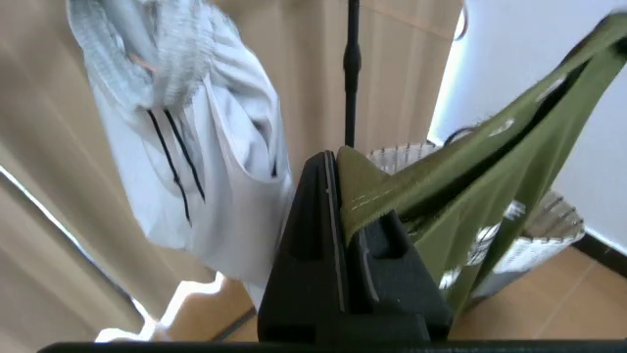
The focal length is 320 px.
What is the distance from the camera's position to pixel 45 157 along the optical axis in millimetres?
556

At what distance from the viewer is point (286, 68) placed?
74.7 cm

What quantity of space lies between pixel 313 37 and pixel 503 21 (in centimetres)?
66.7

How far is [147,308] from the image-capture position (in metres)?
0.891

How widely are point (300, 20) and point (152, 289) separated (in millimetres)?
792

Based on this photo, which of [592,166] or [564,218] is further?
[592,166]

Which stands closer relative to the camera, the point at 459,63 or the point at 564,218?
the point at 564,218

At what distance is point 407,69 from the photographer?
3.296 ft

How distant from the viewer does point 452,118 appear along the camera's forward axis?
128.1 centimetres

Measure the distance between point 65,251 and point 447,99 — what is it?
129.4cm

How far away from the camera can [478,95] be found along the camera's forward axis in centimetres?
115.6

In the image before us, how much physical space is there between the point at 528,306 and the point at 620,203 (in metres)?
0.442

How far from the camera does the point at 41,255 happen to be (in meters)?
0.621

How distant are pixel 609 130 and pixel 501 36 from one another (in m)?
0.430

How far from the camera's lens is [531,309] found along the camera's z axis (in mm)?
1010

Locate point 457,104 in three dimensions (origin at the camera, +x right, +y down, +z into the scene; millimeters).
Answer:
(575, -284, 1238)

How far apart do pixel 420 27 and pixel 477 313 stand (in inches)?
35.63

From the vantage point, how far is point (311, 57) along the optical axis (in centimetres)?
77.2

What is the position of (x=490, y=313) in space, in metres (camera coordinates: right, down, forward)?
(0.578, 0.435, 1.008)

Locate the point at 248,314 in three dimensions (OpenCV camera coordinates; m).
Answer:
(-0.195, 0.436, 1.010)

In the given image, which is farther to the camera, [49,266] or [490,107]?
[490,107]
